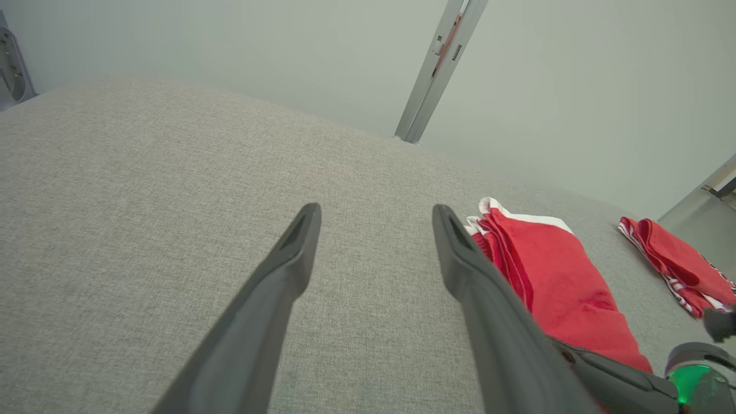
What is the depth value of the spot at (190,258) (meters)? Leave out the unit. 0.199
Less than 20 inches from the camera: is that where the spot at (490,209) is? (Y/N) Y
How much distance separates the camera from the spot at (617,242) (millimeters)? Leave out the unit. 422
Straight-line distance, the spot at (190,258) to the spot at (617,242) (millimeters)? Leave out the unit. 564
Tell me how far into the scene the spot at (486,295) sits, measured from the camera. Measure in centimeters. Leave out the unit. 6.9
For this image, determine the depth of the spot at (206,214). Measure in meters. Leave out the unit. 0.229
